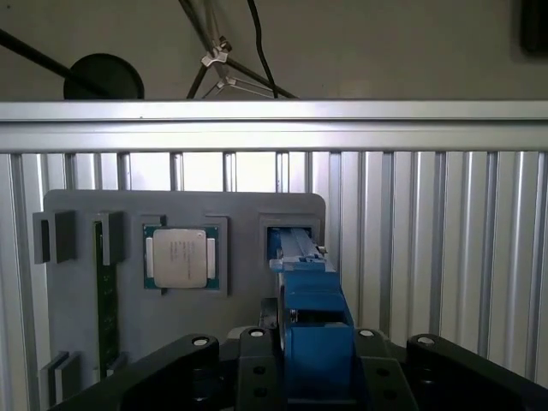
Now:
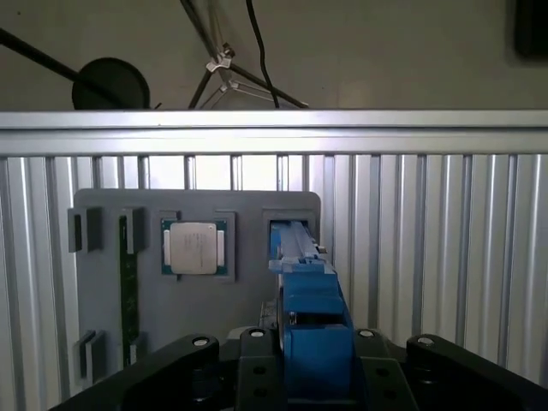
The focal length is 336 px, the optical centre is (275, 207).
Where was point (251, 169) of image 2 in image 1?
[246, 168]
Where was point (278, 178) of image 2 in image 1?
[277, 178]
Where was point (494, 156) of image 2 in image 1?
[522, 152]
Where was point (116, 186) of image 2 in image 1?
[93, 187]
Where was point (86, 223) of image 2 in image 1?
[55, 229]
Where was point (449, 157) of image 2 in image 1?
[470, 153]
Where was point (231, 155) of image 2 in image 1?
[224, 152]
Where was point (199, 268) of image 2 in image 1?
[186, 281]
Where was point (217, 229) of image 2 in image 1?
[207, 236]
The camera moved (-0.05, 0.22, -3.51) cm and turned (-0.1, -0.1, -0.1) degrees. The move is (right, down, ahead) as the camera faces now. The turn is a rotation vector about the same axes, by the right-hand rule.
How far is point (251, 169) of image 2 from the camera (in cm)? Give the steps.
In image 1: (246, 168)
Lens distortion: small
With the camera's turn undone = (246, 168) rotated by (0.1, 0.1, 0.1) degrees = (247, 167)
Shift in x = 247 − 251 = -4 px, too small to triangulate
Estimated depth ≈ 28.7 cm
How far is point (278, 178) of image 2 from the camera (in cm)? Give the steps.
In image 1: (277, 178)
Lens distortion: small
With the camera's turn undone = (277, 178) rotated by (0.1, 0.1, 0.1) degrees = (278, 177)
Shift in y = 177 − 178 = -1 px, too small to triangulate
Estimated depth ≈ 28.9 cm
